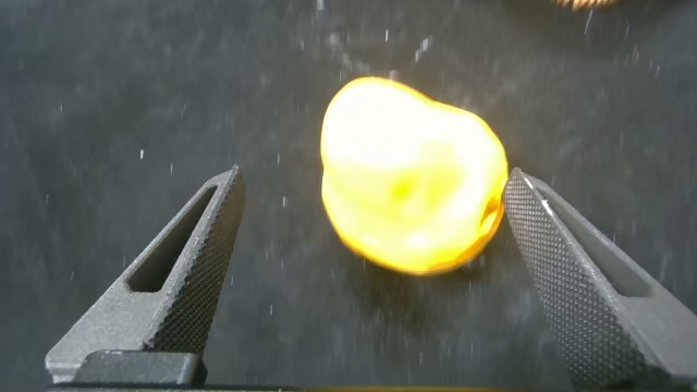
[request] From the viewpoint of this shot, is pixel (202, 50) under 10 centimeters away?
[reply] no
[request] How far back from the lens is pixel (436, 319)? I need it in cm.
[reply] 15.3
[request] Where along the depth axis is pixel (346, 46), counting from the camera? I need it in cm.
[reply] 21.0
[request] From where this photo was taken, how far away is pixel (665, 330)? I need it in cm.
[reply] 6.9
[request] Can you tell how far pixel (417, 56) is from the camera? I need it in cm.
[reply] 19.9
